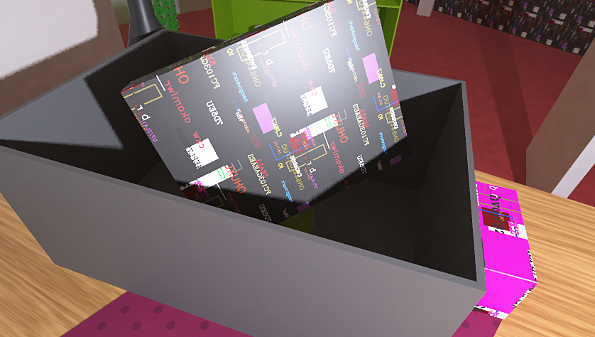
From this vantage point, how far off is the box located at <278, 111> in mm? Digits only.
290
Tell me: the spot at <374, 156> or the spot at <268, 310>, which is nearer the camera?
spot at <268, 310>
I need the actual distance from the box located at <278, 111> to the spot at <258, 132>, not the on-screen one. [mm] Digits only.
24
In terms of distance to the camera, which is greater: the spot at <258, 132> or the spot at <426, 323>?
spot at <258, 132>
Estimate the true distance between the spot at <268, 310> and the spot at <374, 156>. [mm] Digits only.
172
dist the spot at <228, 299> to the spot at <426, 323> in mm? Digits only.
159
